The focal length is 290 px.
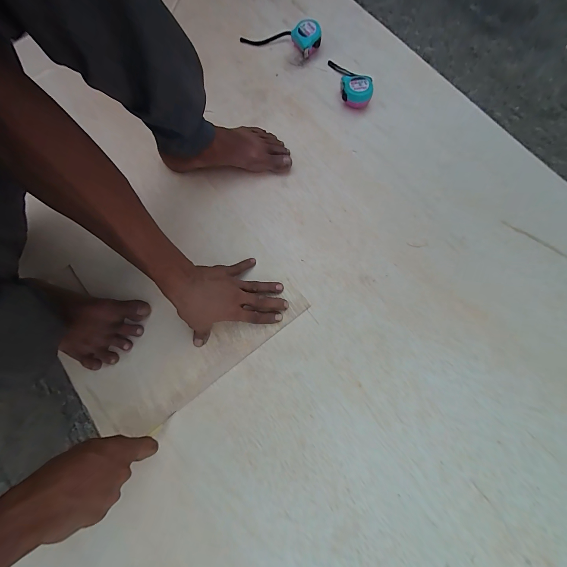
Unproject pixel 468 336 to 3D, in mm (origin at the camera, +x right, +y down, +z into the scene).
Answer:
(302, 87, 460)

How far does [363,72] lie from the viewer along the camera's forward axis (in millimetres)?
600

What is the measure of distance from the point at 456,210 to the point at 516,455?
0.405m

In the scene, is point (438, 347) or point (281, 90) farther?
point (281, 90)

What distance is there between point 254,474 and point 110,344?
29.9cm

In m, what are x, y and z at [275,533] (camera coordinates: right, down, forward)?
(-0.011, 0.352, 0.406)

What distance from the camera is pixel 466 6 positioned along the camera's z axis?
688 millimetres

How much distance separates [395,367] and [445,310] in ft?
0.428

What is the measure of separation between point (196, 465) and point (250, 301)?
0.829ft

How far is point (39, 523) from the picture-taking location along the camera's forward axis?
276 millimetres

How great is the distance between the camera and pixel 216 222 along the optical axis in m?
0.525

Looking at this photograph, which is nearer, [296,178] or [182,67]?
[182,67]

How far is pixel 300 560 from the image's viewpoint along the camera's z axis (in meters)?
0.392

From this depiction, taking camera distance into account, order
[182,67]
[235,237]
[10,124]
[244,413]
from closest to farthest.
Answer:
[10,124]
[182,67]
[244,413]
[235,237]

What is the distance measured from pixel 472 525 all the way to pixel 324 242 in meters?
0.468

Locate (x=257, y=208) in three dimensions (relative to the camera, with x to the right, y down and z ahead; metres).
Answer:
(-0.046, -0.137, 0.526)

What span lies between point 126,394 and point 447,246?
1.925ft

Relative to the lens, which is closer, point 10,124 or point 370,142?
point 10,124

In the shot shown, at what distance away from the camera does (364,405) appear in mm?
441

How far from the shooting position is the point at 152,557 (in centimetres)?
40.6

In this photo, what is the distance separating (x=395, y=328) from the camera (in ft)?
1.534

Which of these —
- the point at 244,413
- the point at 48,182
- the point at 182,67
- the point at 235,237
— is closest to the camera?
the point at 48,182

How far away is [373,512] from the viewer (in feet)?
1.323
